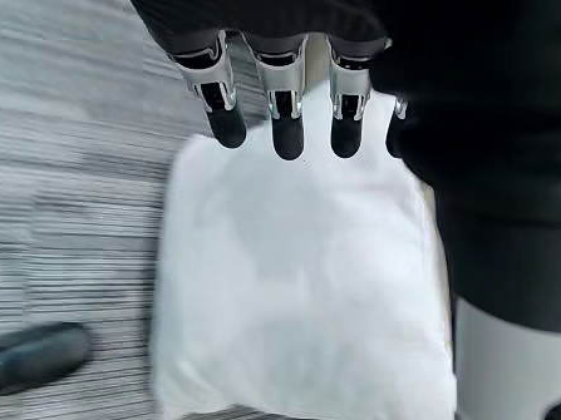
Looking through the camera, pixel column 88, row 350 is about 522mm away.
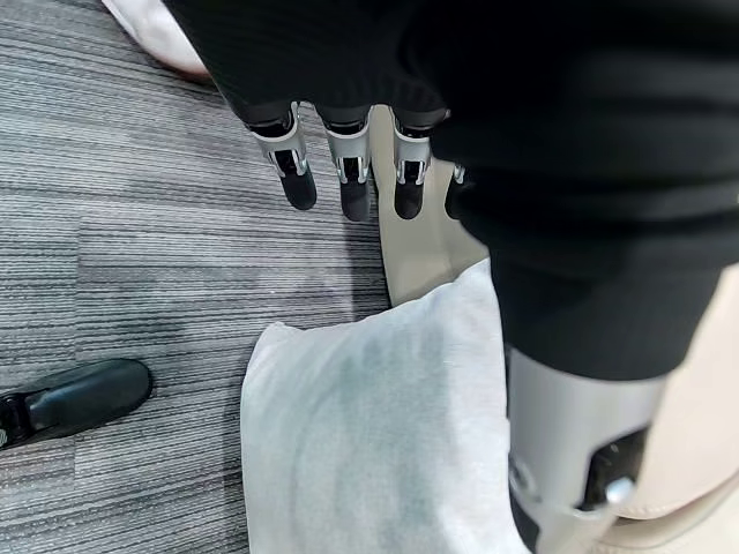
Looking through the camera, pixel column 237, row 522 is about 483mm away.
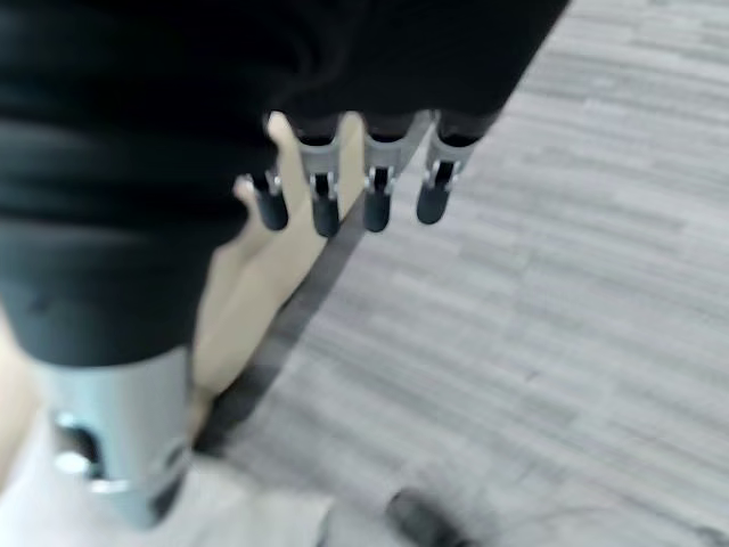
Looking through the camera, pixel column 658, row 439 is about 523mm away.
